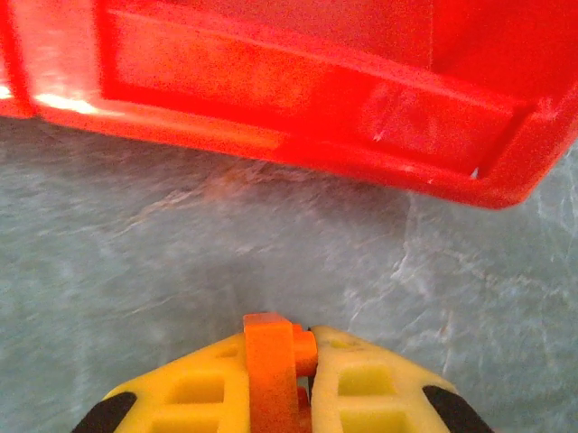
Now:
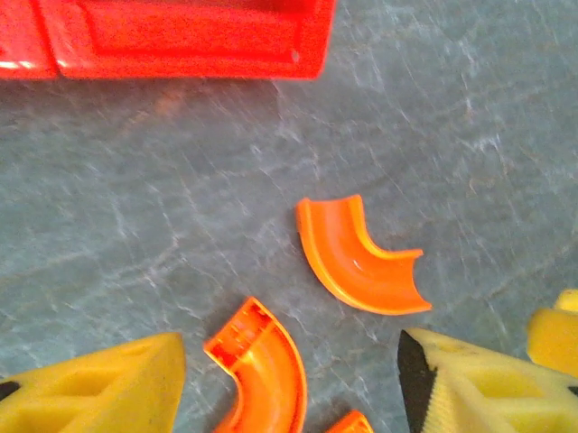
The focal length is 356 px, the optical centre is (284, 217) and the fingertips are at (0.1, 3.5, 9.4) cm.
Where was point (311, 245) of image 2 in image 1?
out of view
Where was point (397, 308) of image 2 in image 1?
out of view
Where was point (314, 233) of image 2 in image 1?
out of view
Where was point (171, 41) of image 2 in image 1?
[259, 99]
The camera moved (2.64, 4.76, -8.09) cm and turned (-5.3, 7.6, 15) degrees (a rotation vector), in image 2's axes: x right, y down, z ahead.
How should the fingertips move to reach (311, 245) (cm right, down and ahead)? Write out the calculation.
In image 1: out of view, so can't triangulate
Depth by eye ≈ 17.6 cm
Right of the camera = (x − centre x) × depth ÷ focal length = (311 − 284) × 17.6 ÷ 356 = 1.3 cm
Down from the camera = (y − centre y) × depth ÷ focal length = (245 − 217) × 17.6 ÷ 356 = 1.4 cm
Offset = (right, down, depth) − fingertips = (1.3, 1.4, 17.6) − (0.1, 3.5, 9.4) = (1.2, -2.1, 8.2) cm
Would the fingertips close on that exact spot? no
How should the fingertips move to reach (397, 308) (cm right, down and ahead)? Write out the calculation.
In image 1: out of view, so can't triangulate
Depth by eye ≈ 18.2 cm
Right of the camera = (x − centre x) × depth ÷ focal length = (397 − 284) × 18.2 ÷ 356 = 5.8 cm
Down from the camera = (y − centre y) × depth ÷ focal length = (308 − 217) × 18.2 ÷ 356 = 4.7 cm
Offset = (right, down, depth) − fingertips = (5.8, 4.7, 18.2) − (0.1, 3.5, 9.4) = (5.7, 1.2, 8.8) cm
Would the fingertips close on that exact spot? no
